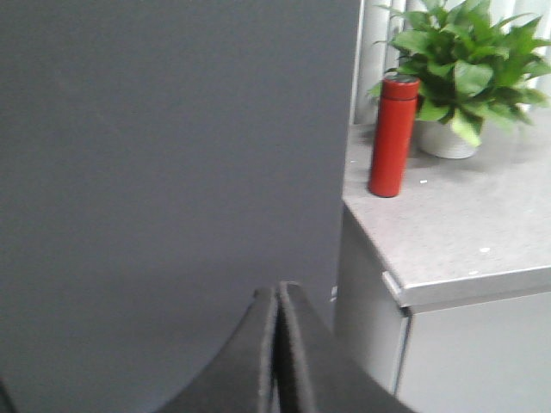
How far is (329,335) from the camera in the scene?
0.087 metres

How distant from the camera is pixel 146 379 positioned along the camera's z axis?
543 mm

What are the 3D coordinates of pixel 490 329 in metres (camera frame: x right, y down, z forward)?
(0.348, 0.217, 0.700)

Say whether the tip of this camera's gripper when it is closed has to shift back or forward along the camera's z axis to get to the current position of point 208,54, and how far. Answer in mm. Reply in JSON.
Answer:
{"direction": "forward", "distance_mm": 264}

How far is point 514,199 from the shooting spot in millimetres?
905

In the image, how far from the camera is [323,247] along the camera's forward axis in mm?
520

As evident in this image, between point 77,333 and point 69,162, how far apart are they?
216 millimetres

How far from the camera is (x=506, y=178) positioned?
3.305ft

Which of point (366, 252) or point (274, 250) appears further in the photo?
point (366, 252)

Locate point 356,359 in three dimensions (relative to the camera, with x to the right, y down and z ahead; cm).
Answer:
(16.7, 34.6, 90.7)

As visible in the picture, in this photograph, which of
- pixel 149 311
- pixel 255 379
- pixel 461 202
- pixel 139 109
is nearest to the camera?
pixel 255 379

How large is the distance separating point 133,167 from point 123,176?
1.4 centimetres

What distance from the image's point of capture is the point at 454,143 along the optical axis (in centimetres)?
105.2

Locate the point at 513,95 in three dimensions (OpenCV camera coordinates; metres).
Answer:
(0.482, -0.211, 0.874)

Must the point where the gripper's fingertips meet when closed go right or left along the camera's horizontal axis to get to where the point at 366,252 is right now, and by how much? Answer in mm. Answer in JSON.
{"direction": "right", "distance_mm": 159}

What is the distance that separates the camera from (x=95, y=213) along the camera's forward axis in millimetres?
428

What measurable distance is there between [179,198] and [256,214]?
0.089 metres

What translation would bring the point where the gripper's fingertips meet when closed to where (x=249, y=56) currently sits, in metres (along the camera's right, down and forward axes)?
(-0.028, -0.163, 0.275)

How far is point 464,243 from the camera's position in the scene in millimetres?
742

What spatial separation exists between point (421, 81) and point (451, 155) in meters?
0.243

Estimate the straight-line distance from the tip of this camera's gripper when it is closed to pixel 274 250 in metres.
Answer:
0.392

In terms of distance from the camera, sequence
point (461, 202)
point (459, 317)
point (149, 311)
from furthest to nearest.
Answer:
point (461, 202)
point (459, 317)
point (149, 311)

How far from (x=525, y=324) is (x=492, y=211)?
0.761 feet

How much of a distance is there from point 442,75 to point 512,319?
19.15 inches

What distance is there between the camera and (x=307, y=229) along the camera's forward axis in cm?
50.3

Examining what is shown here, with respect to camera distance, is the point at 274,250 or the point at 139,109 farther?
the point at 274,250
